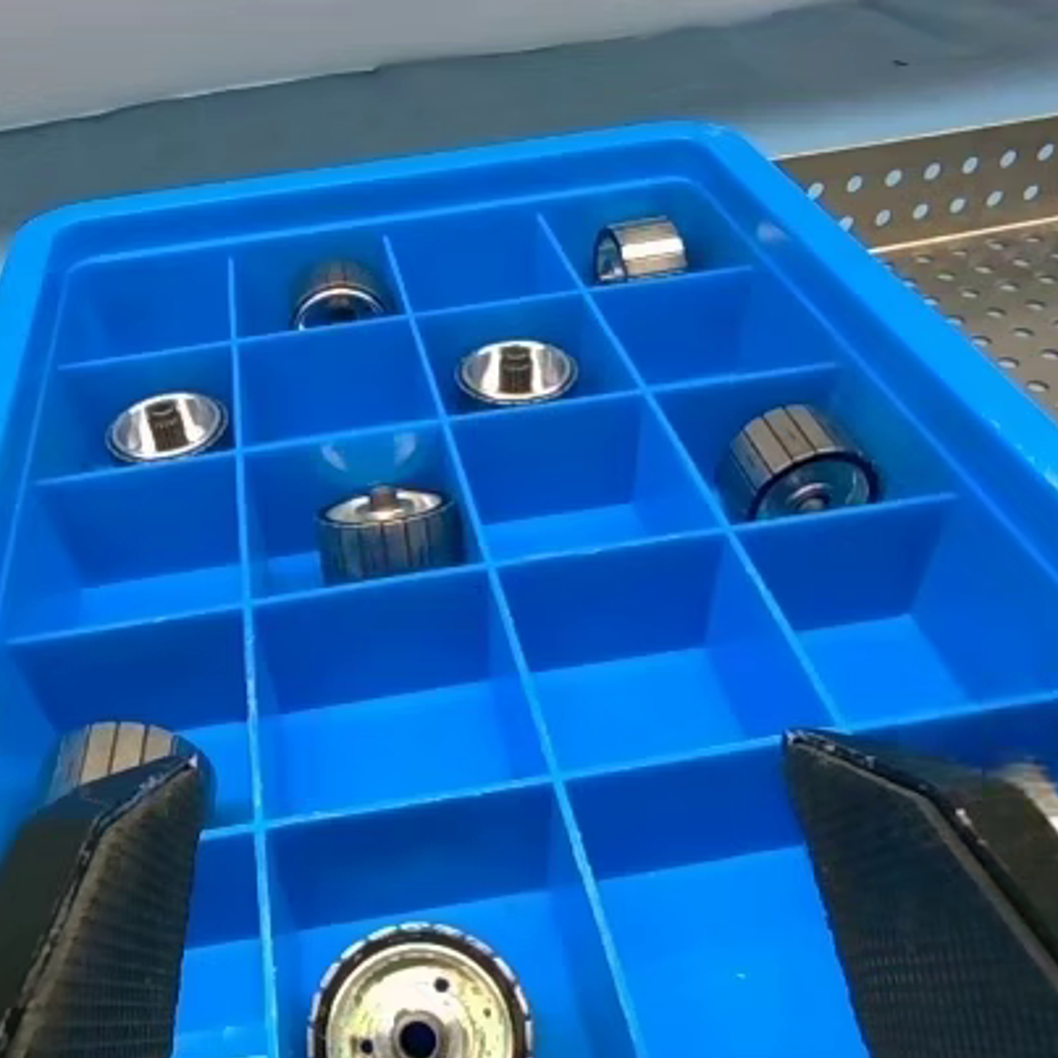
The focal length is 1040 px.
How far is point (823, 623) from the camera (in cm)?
24.1
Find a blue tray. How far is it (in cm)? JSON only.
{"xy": [455, 683], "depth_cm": 23.9}
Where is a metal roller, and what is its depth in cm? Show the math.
Pixel: (788, 465)
Endpoints: (718, 471), (856, 450)
Size in pixels = sqrt((856 - 718)**2 + (471 - 450)**2) = 140 px
True size ~ 3.2 cm
Depth = focal length * true size / size in pixels = 1040 * 3.2 / 140 = 23.8 cm
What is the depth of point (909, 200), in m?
0.374
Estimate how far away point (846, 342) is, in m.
0.256
